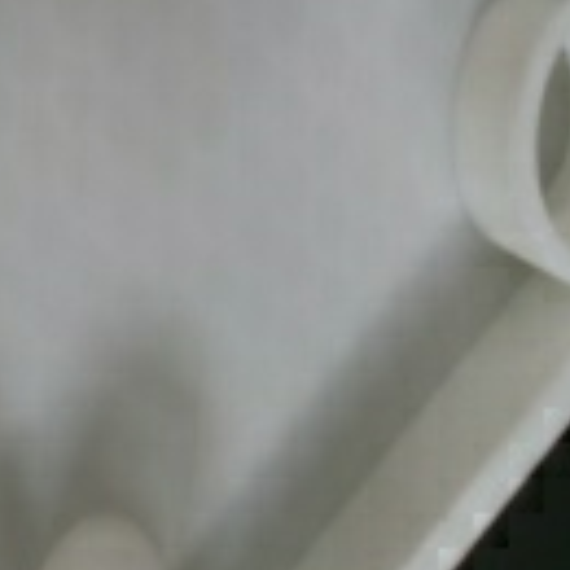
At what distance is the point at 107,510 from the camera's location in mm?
145

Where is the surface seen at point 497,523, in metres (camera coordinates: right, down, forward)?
(0.052, 0.033, 0.173)

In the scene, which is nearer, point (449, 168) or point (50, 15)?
point (50, 15)

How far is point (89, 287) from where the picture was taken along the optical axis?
0.460ft

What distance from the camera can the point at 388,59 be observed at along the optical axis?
0.497 ft

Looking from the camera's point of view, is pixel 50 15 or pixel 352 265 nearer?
pixel 50 15

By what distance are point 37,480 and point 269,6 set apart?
0.07 meters

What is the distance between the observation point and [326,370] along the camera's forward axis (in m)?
0.15

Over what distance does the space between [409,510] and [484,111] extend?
4.8cm

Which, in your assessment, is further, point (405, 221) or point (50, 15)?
point (405, 221)

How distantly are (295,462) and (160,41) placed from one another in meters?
0.06

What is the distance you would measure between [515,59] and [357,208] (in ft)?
0.12

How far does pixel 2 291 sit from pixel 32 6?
0.106ft

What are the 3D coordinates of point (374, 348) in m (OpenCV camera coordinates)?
(0.020, 0.008, 0.157)

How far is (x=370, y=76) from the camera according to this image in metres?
0.15

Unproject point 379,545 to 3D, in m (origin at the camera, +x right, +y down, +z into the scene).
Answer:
(0.019, 0.030, 0.143)

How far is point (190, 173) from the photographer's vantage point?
0.469ft

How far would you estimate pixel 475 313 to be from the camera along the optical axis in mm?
161

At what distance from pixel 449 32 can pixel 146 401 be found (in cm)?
7.9

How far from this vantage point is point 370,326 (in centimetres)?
15.6

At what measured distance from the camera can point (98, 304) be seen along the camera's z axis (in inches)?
5.55
